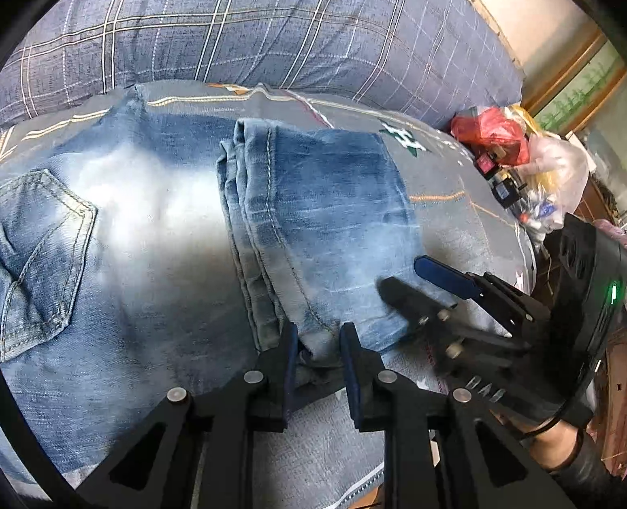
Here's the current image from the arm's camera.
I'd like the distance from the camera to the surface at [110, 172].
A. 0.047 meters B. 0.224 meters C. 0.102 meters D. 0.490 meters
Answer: C
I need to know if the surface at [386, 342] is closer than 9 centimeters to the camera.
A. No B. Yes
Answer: A
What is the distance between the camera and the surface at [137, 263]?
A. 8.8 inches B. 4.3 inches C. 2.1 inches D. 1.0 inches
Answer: B
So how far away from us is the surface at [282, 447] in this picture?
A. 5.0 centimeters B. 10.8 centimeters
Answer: B
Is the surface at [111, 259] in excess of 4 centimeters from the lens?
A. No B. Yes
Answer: B
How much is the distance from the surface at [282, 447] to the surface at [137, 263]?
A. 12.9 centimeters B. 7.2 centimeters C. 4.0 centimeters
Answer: A
